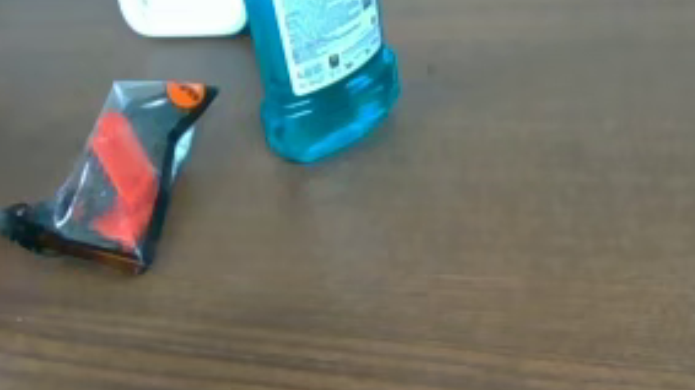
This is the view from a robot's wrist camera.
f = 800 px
### How far does the spot at (686, 60) lie from the point of view of this shot? I need it in cm. Format: JSON
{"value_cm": 43}

### What distance is the spot at (67, 283) from the camera at? I need it in cm. Format: JSON
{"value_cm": 36}

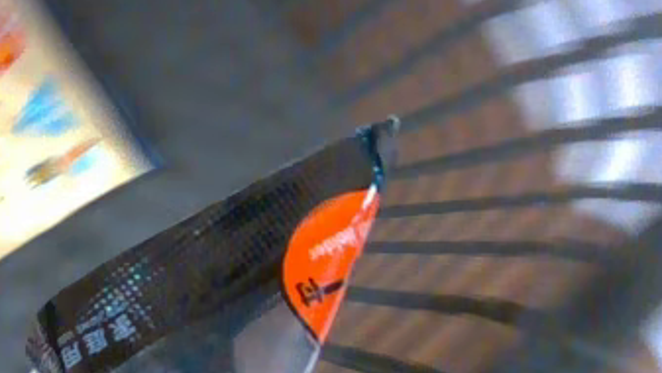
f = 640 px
### How far does the spot at (160, 142) lie from the point of view of this shot? I need it in cm. Format: JSON
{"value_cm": 34}

### What distance is the spot at (154, 6) from the camera at? I need it in cm. Format: JSON
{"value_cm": 35}

